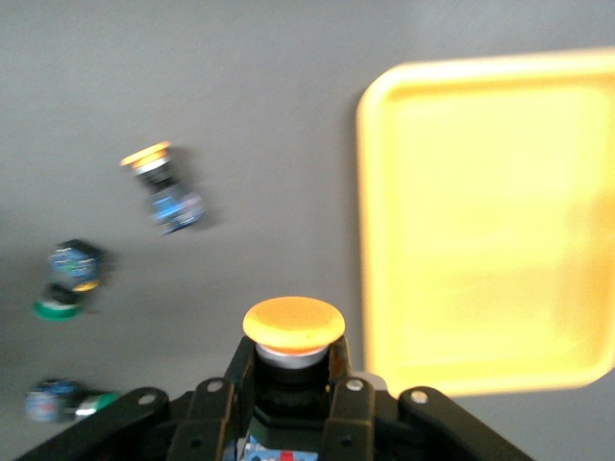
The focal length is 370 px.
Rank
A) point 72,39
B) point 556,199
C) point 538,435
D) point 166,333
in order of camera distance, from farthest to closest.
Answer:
point 538,435, point 166,333, point 556,199, point 72,39

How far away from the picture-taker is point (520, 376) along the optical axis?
404mm

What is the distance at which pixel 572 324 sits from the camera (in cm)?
41.3

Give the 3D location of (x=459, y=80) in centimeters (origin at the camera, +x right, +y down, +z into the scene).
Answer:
(13.1, -13.3, 32.3)

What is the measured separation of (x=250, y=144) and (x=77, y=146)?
168 millimetres

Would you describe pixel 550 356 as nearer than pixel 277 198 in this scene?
No

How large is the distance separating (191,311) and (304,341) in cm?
30.3

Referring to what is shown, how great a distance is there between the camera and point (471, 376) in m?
0.406

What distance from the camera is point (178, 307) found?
0.404 m

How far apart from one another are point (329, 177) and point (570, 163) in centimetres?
24.0

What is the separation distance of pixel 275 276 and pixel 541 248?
0.282 m

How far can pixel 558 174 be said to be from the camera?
1.206 ft

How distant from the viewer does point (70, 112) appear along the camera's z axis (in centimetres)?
35.0

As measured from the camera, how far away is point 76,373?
423mm

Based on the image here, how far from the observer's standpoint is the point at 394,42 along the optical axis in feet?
1.105

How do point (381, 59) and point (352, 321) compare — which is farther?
point (352, 321)

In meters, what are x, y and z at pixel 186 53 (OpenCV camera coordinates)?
(-0.113, -0.164, 0.338)

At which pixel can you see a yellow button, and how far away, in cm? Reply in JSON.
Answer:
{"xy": [293, 325], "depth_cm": 14.1}
